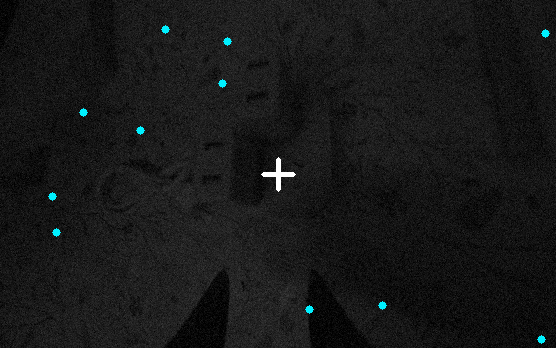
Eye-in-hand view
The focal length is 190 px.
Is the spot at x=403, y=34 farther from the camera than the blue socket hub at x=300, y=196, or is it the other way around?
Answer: The spot at x=403, y=34
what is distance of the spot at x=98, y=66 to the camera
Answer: 10.0in
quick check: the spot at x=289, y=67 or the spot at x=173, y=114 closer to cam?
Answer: The spot at x=289, y=67
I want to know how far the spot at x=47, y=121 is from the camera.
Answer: 12.1in
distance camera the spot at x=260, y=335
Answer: 6.0in
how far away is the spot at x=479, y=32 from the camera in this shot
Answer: 5.7in
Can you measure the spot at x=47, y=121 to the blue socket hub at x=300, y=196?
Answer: 16.5in
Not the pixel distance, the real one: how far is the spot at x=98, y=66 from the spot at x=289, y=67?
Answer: 9.9in
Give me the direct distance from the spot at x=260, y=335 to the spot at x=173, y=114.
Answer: 8.7in
